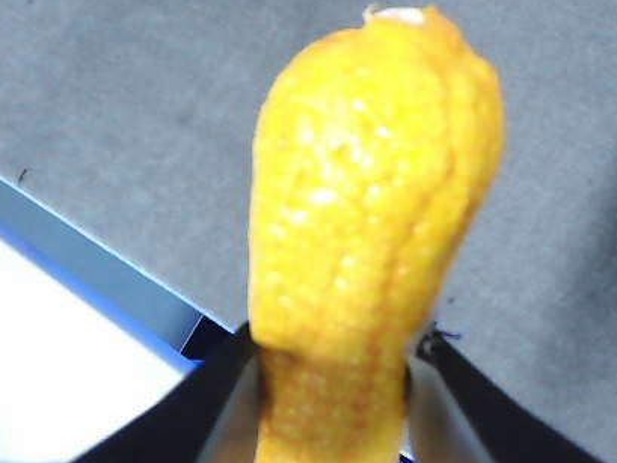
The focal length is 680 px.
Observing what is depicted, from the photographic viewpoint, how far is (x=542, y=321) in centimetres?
30.1

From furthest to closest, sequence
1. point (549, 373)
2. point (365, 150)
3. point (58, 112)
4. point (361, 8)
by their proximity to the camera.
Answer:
point (58, 112)
point (361, 8)
point (549, 373)
point (365, 150)

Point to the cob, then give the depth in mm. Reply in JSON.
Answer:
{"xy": [364, 242], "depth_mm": 103}

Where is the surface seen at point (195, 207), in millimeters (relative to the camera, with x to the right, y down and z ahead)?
(-60, -13, 361)

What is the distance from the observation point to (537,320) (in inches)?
11.87

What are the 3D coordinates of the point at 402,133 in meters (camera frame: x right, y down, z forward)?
(0.014, -0.014, 0.098)

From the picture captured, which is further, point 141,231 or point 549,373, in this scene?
point 141,231

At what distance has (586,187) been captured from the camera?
0.30 meters

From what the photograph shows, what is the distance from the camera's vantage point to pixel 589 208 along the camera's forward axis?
0.980 ft

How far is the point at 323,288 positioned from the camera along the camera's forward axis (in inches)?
4.25

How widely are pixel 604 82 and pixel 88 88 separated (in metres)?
0.27

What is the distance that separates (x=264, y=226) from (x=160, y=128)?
0.28 meters

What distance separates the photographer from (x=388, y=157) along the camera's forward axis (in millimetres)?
98

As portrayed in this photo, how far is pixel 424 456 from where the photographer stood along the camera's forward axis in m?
0.11

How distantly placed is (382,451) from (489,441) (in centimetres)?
4.1

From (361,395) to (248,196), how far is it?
0.24 meters

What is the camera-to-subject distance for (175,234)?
0.36 m
